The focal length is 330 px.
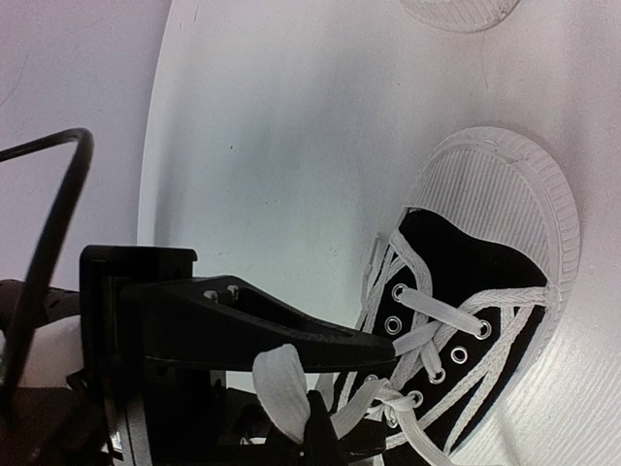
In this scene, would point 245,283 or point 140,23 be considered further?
point 140,23

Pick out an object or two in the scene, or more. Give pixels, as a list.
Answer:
- white lace (282,386)

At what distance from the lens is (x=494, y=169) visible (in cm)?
12.1

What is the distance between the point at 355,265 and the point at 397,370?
0.10 meters

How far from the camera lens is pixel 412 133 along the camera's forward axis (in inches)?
7.46

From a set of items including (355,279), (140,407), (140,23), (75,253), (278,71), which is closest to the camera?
(140,407)

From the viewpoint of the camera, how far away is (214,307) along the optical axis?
0.312 ft

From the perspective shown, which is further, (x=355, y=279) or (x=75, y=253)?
(x=75, y=253)

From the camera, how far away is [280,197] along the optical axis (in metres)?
0.28

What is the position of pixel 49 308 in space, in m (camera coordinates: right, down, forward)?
(-0.108, 0.032, 0.112)

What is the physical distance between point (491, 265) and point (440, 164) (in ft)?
0.17

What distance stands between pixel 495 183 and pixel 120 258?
14.5 cm

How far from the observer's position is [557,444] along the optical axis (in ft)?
0.41

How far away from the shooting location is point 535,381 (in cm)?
13.9

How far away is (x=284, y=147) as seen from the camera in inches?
10.91

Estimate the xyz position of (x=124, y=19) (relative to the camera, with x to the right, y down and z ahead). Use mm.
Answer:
(-327, -391, 465)

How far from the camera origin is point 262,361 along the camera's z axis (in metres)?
0.09

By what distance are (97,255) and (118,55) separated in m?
0.58
